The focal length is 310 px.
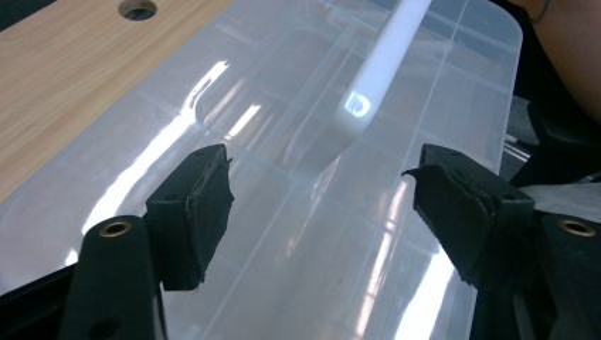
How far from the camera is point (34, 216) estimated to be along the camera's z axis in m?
0.277

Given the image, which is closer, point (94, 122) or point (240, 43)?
point (94, 122)

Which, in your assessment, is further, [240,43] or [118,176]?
[240,43]

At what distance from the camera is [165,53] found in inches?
15.54

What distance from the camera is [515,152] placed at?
1314 mm

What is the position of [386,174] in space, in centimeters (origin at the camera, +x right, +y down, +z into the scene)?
(10.0, 0.6, 35.9)

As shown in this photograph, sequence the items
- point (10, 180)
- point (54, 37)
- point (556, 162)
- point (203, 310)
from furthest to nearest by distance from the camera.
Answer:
point (556, 162) > point (54, 37) > point (10, 180) > point (203, 310)

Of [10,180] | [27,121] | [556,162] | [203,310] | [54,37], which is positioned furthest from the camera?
[556,162]

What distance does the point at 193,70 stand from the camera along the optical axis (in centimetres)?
38.8

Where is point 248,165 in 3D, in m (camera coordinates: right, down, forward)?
(-0.056, -0.006, 0.337)

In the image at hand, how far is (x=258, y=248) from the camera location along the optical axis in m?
0.297

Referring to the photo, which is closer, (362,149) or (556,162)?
(362,149)

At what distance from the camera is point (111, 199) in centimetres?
29.5

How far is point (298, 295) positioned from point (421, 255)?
0.449 feet

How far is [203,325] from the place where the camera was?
260mm

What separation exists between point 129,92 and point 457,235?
1.244 feet

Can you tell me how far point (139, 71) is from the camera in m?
0.374

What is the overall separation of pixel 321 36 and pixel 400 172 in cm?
23.6

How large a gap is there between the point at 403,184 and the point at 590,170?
0.294 metres

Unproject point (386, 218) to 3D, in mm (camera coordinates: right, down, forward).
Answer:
(93, 53, 334)

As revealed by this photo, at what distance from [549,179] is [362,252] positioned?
1.197 ft

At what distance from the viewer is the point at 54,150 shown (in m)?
0.310

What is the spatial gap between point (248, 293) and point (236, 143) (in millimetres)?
160
